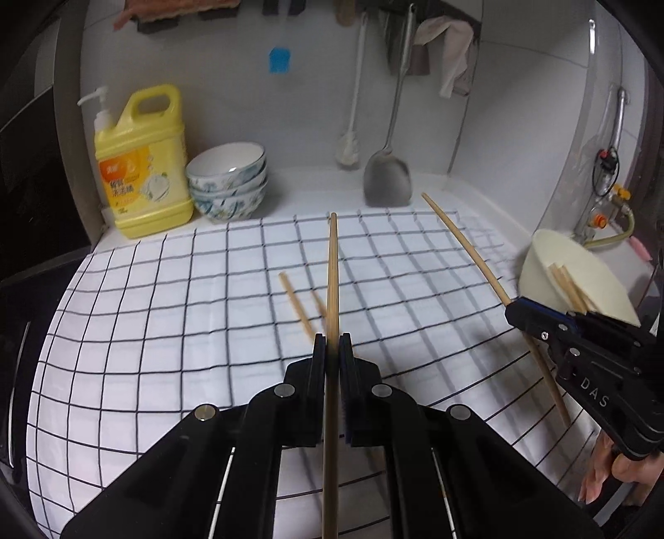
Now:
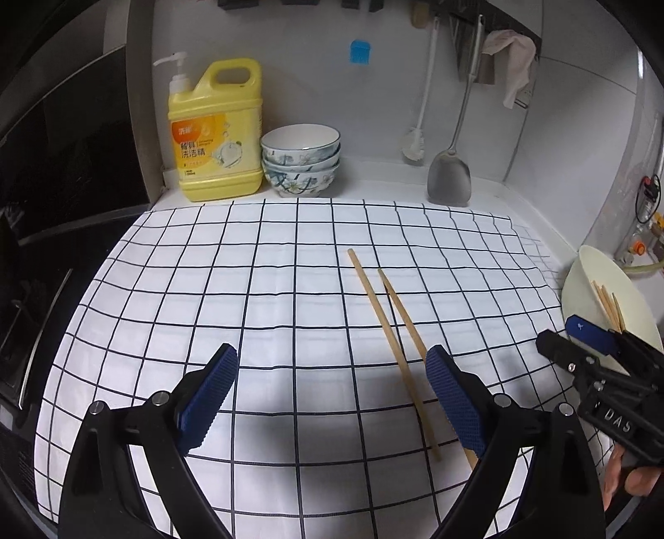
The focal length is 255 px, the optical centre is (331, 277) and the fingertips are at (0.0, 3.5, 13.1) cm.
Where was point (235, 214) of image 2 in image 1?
[168, 249]
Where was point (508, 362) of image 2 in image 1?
[463, 370]
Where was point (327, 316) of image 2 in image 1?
[261, 349]
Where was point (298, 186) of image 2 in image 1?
[226, 211]
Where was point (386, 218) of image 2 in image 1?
[319, 233]
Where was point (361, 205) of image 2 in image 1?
[292, 222]
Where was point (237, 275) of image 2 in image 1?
[172, 316]
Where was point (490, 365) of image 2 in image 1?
[441, 377]
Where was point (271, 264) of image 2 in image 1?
[204, 300]
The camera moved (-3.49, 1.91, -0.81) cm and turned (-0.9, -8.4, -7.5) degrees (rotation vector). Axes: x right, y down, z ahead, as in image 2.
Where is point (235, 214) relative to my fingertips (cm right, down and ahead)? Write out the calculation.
Same point in image 1: (168, 249)
Lens distortion: too large to triangulate
Depth by eye ≈ 32.1 cm
Right of the camera ≈ -13.1 cm
Down from the camera ≈ -8.6 cm
Offset = (right, down, depth) - fingertips = (-13.1, -8.6, 32.1) - (0.0, 3.5, 13.1) = (-13.1, -12.1, 19.0) cm
Between the fingers? no
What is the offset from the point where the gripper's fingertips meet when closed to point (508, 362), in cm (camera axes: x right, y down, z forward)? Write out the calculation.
Same point in image 1: (463, 370)
Lens distortion: too large to triangulate
Depth by eye ≈ 20.6 cm
Right of the camera ≈ 18.2 cm
Down from the camera ≈ 8.8 cm
Offset = (right, down, depth) - fingertips = (18.2, 8.8, 20.6) - (0.0, 3.5, 13.1) = (18.2, 5.3, 7.5) cm
Between the fingers? no
